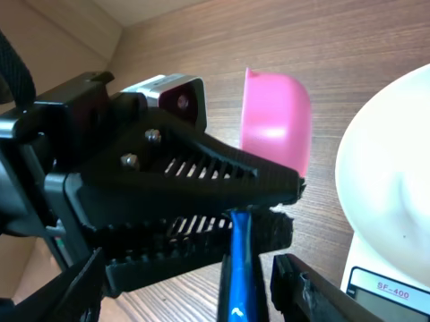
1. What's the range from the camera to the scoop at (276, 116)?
0.130 m.
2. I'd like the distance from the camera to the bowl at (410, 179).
0.268 m.
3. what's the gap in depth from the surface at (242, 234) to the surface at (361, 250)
0.185 m.
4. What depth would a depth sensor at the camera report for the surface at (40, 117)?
0.099 m.
